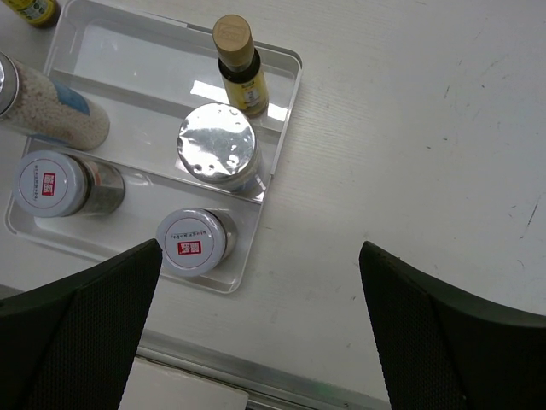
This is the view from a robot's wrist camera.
### Give the depth of the spot at (x=357, y=91) relative to the camera. Measure in centimeters. Number only.
39.5

### farther from camera: the spot at (x=353, y=20) than the spot at (x=20, y=319)? Answer yes or no.
Yes.

### Estimate how far from the lens the spot at (x=20, y=22) is. Measure in centimeters. Number only.
40.5

### Measure the straight-line distance from the spot at (x=116, y=280) to the spot at (x=357, y=91). Measure in centimeters. Number only.
36.3

